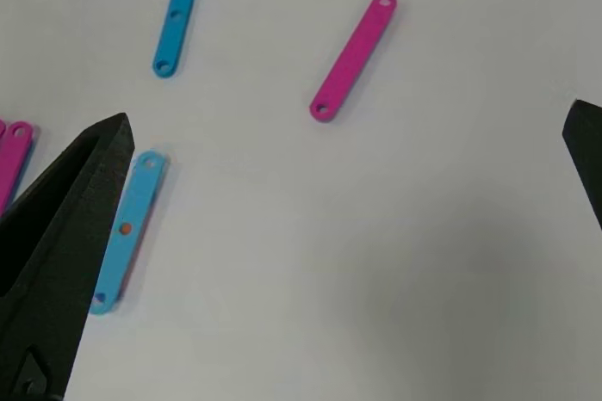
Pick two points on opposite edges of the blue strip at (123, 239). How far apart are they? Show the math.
True size ≈ 11.8 cm
Edge pixels: (97, 314), (154, 152)
Size in the image = √((154 - 97)² + (314 - 152)²) = 172 px
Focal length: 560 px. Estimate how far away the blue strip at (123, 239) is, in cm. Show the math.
Distance from the camera = focal length · true size / size in the image = 560 · 11.8 / 172 = 38.4 cm
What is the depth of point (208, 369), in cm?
35.6
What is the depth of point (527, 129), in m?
0.418
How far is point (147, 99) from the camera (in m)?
0.444
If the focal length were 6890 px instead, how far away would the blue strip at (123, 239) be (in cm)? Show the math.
Distance from the camera = focal length · true size / size in the image = 6890 · 11.8 / 172 = 472.7 cm
